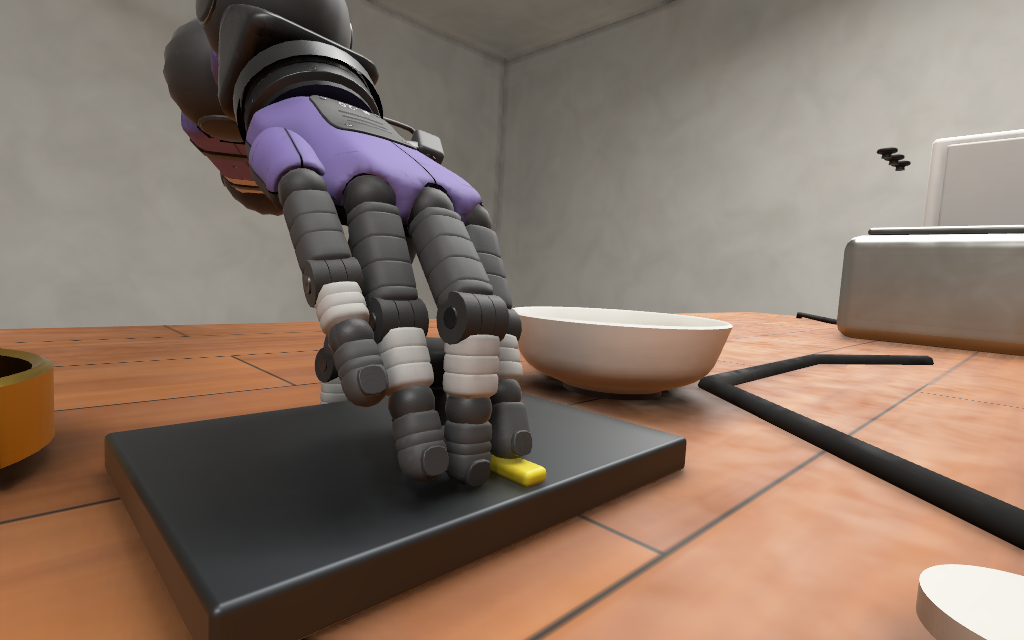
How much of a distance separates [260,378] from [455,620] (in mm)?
281

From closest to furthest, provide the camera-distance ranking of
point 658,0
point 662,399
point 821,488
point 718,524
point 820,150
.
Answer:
point 718,524
point 821,488
point 662,399
point 820,150
point 658,0

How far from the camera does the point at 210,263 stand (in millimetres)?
3662

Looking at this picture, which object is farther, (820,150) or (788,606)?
(820,150)

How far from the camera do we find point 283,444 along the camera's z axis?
0.185 meters

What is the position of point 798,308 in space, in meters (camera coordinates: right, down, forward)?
(1.864, -0.075, 3.435)

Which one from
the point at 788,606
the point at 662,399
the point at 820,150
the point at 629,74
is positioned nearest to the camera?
the point at 788,606

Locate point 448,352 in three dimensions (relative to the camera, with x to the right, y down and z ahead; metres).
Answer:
(-0.019, 0.010, 0.157)

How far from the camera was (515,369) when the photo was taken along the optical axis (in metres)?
0.176

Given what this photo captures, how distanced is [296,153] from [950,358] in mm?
843

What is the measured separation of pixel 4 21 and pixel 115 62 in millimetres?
487

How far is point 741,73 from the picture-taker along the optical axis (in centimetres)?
366.5

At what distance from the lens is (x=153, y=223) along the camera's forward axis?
3409 millimetres

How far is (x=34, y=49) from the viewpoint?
9.658 ft

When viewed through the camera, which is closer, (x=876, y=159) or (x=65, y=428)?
(x=65, y=428)

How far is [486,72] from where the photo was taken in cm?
518.9

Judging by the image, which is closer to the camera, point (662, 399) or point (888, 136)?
point (662, 399)

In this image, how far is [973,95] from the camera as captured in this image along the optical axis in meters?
2.804

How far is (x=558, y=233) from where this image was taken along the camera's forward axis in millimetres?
4878

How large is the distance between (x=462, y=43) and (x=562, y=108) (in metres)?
1.149

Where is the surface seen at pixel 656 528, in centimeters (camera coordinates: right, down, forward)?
(4.6, 6.6, 16.8)

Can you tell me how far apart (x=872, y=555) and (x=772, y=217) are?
383.2 centimetres

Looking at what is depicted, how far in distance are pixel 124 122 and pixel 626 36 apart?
12.011 feet
